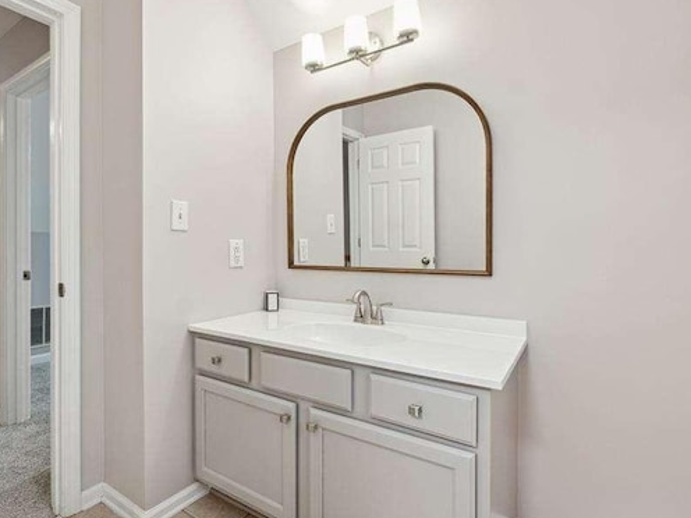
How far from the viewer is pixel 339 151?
1973mm

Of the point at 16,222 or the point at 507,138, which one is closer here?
the point at 507,138

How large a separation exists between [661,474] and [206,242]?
1812mm

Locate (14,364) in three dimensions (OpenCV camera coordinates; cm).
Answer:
(-195, 62, 238)

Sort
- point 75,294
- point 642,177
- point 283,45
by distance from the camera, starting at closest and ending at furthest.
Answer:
point 642,177
point 75,294
point 283,45

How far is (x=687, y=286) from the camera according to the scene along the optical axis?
1297mm

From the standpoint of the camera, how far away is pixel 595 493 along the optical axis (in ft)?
4.74

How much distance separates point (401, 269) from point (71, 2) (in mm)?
1738

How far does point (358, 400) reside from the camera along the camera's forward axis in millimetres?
1338

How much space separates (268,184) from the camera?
2.14m

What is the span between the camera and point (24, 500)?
1.71 m

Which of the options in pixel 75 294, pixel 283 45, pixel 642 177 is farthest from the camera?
pixel 283 45

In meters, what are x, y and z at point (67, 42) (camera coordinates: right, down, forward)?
(-1.11, -0.86, 1.56)

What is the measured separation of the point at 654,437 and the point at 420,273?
36.0 inches

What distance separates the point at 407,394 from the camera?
124 centimetres

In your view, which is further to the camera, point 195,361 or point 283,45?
point 283,45

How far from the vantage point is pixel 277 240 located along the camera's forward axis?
7.14 feet

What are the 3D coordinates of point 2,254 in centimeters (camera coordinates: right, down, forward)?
(-201, -3, 233)

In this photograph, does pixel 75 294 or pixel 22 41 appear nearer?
pixel 75 294

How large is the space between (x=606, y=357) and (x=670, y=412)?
0.22 meters

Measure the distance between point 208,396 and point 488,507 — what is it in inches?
43.3

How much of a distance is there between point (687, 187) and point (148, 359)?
75.4 inches

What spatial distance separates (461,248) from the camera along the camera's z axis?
65.9 inches
